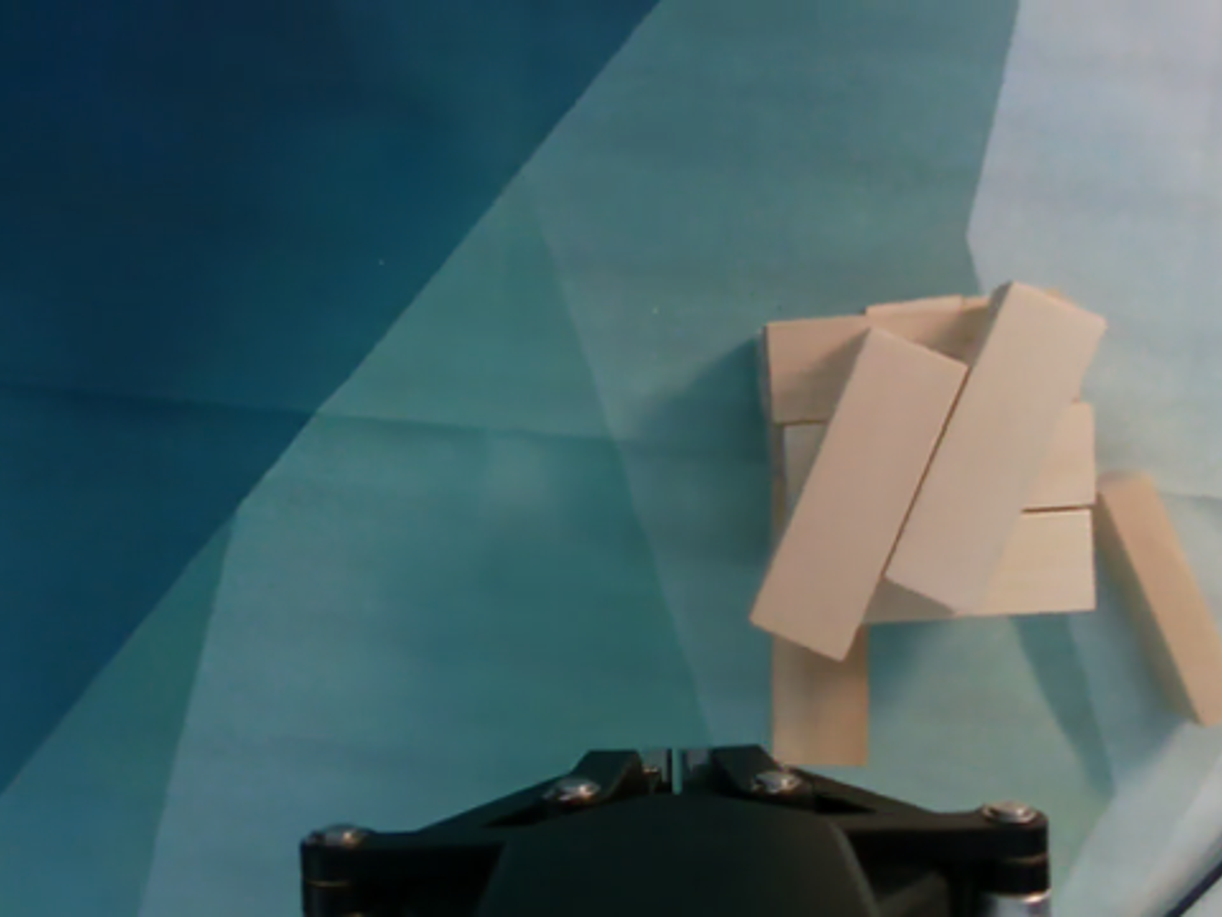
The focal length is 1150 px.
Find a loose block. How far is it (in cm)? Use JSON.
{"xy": [1169, 594], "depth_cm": 33.5}
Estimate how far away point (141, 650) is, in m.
0.359
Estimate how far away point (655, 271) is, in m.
0.353
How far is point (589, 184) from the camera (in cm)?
35.2
